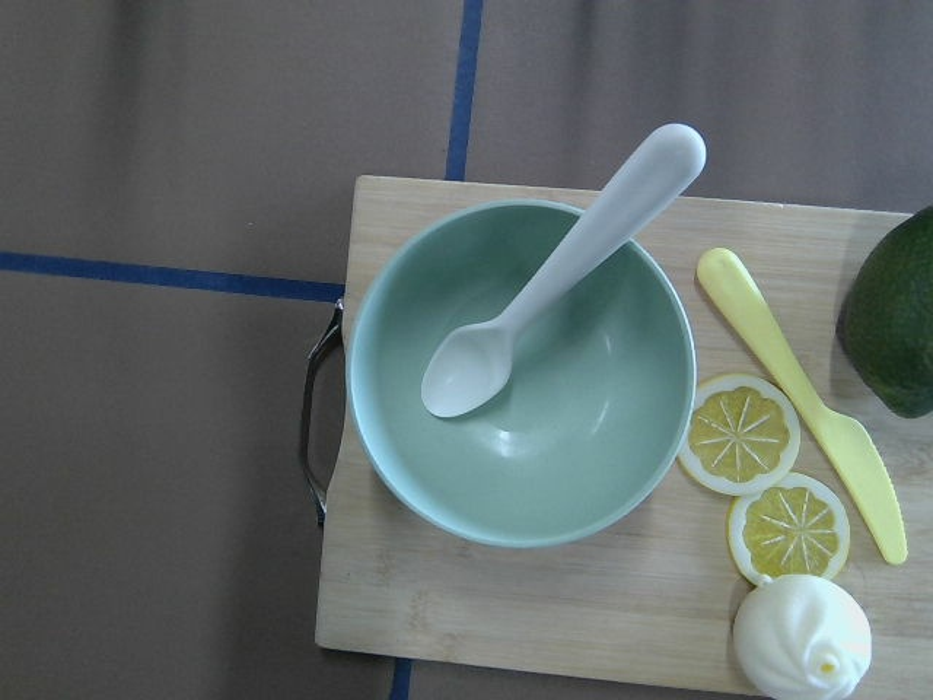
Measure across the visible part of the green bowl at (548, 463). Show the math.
True span ≈ 13.4 cm
Edge pixels: (521, 200), (521, 546)
Span in pixels = 546 - 200 = 346 px
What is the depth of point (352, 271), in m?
0.339
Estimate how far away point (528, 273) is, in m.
0.305
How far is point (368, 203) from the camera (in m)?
0.338
